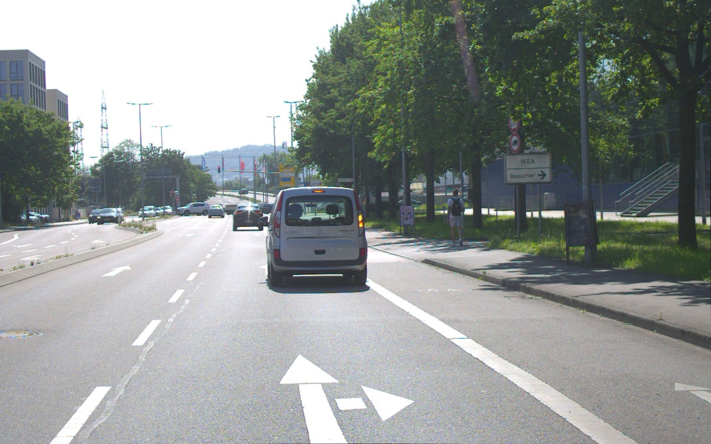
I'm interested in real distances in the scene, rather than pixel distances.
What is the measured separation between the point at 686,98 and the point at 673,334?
60.2ft

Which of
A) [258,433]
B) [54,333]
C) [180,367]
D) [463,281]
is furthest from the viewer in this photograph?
[463,281]

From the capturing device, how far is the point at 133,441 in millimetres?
7998

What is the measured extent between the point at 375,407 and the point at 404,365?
7.86ft

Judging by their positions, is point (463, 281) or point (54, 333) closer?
point (54, 333)

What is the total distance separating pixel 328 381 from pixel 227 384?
32.6 inches

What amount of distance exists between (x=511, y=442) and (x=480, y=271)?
17.9 metres

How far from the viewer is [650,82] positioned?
31.9 m

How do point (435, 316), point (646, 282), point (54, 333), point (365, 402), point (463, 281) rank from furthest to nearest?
point (463, 281), point (646, 282), point (435, 316), point (54, 333), point (365, 402)

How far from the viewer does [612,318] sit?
51.9 feet

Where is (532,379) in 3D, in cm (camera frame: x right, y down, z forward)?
(148, 133, 1044)

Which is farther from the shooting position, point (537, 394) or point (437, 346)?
point (437, 346)

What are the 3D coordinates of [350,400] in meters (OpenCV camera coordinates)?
(-0.02, 1.37, 9.56)

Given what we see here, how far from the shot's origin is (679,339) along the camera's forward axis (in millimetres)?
13451

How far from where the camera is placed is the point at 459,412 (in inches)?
351

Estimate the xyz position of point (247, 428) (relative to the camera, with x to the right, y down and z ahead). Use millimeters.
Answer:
(-696, 1386, 8374)

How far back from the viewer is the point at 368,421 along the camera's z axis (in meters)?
8.60

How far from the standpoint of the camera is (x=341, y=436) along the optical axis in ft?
26.5

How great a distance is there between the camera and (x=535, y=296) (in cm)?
1969

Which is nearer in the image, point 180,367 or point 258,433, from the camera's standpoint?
point 258,433

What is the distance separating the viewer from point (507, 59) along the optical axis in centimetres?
3340

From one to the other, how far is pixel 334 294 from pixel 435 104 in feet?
101

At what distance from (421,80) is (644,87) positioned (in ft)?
60.5
